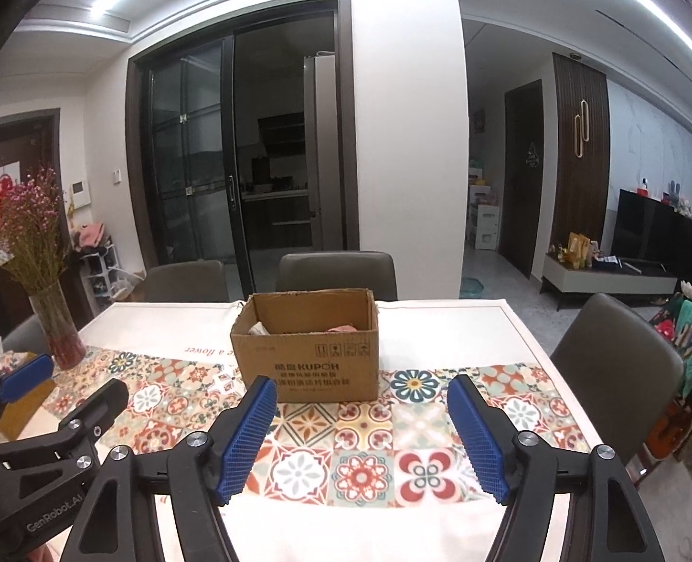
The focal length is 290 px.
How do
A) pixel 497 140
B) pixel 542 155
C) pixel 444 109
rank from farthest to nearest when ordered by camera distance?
pixel 497 140
pixel 542 155
pixel 444 109

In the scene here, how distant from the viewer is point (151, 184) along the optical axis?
5.498 ft

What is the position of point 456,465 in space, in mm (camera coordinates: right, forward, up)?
(157, 342, -265)

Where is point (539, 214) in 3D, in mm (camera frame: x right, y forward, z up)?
(1887, 2401, 695)

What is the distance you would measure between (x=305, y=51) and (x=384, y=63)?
187.0cm

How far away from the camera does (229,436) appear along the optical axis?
0.259ft

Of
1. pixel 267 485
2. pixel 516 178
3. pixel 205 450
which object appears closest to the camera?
pixel 205 450

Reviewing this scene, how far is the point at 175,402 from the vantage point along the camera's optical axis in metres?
0.483

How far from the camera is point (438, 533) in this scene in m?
0.249

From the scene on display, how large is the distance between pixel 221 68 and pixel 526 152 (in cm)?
298.6

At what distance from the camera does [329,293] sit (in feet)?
1.826

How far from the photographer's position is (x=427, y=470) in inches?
13.54

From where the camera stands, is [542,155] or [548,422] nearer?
[548,422]

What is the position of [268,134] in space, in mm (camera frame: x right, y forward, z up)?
(-1009, 3383, 1898)

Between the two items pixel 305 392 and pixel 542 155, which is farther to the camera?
pixel 542 155

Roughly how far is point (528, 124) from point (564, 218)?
1.132m

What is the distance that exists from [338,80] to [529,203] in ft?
7.794

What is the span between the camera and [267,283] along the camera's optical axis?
2.758 meters

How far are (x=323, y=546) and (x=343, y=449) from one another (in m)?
0.162

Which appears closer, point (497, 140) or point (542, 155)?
point (542, 155)

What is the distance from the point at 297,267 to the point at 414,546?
2.643 feet

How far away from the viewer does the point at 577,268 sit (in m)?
1.898

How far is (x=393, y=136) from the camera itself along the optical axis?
1382 mm
